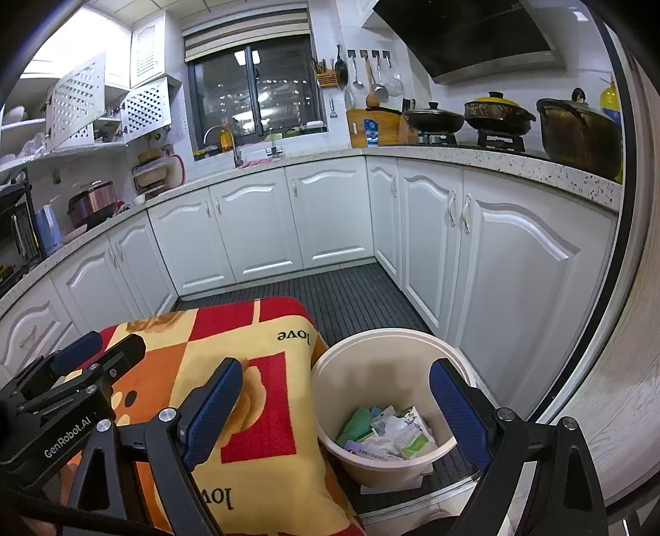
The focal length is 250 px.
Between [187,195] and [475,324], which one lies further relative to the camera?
[187,195]

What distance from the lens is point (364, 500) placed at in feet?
1.725

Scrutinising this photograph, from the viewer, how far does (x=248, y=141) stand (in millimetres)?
1710

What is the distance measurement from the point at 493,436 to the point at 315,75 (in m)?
2.146

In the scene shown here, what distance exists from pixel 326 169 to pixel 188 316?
3.874 feet

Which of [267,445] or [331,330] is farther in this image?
[331,330]

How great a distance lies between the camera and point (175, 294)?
1.531m

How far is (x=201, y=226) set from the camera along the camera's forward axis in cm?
137.2

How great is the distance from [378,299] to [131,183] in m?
2.006

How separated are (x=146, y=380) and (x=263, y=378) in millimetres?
220

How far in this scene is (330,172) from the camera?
1348 mm

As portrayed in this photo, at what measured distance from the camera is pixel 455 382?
9.3 cm

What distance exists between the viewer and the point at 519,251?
1.435 ft

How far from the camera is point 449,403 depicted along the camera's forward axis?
93mm

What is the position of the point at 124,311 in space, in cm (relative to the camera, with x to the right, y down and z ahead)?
(-102.3, 8.8, 94.7)

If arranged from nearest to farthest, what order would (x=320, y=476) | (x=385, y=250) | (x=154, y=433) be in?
(x=154, y=433), (x=320, y=476), (x=385, y=250)

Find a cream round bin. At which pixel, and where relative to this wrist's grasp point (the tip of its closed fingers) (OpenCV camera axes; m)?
(371, 462), offset (0.048, 0.171, 0.130)

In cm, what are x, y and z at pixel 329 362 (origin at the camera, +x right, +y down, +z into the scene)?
(-0.4, 12.1, 43.4)
